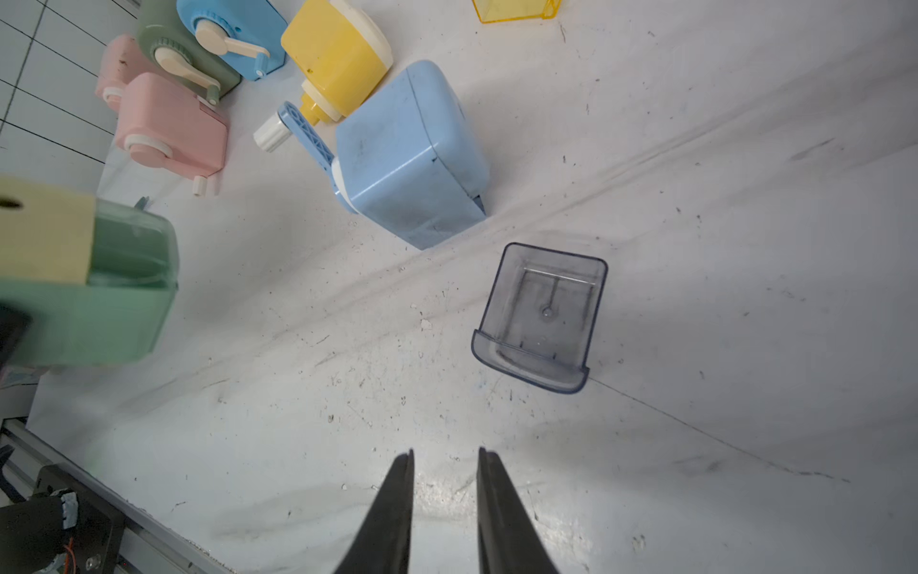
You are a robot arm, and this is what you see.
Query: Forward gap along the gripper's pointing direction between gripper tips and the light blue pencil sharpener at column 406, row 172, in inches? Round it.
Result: 4
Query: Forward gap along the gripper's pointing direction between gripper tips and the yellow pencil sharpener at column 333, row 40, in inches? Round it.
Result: 9
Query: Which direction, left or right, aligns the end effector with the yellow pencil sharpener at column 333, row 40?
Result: left
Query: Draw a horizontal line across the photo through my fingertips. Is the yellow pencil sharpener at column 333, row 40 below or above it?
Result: above
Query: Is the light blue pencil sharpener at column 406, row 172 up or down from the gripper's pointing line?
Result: up
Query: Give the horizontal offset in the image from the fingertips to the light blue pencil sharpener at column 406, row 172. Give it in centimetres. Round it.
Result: left 2
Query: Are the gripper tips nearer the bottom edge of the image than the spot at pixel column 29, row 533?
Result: no
